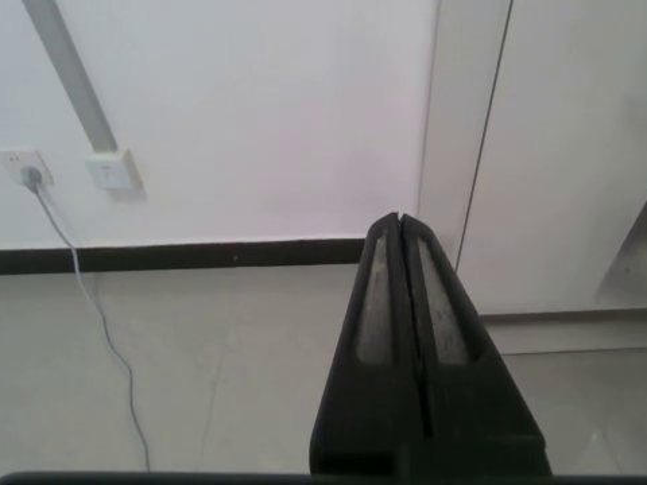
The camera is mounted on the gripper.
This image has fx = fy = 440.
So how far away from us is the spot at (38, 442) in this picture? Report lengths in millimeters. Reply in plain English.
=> Relative to the camera, the spot at (38, 442) sits at a depth of 817 mm.
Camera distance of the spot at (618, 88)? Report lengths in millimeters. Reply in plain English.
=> The camera is separated from the spot at (618, 88) by 494 mm.
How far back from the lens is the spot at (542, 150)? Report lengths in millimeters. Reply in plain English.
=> As far as I can tell, the spot at (542, 150) is 549 mm from the camera.
